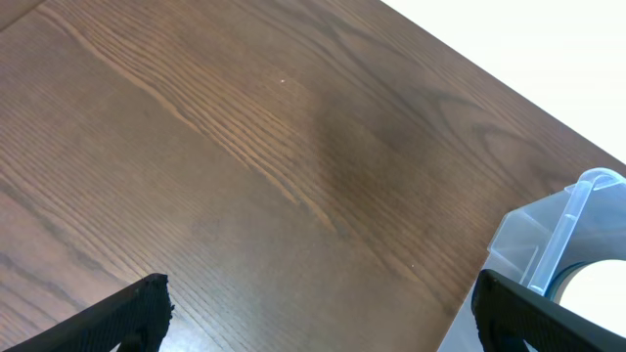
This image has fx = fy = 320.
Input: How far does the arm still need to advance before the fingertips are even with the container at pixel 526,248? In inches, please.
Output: Along the gripper's pointing direction, the container at pixel 526,248 lies ahead of the fingertips by 7.4 in.
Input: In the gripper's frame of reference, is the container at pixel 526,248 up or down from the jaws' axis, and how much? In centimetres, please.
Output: In the end effector's frame, the vertical correction needed to align with the container at pixel 526,248 is 13.8 cm down.
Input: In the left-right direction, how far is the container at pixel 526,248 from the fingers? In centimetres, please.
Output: Seen from the wrist camera, the container at pixel 526,248 is offset from the fingertips by 21.8 cm right.
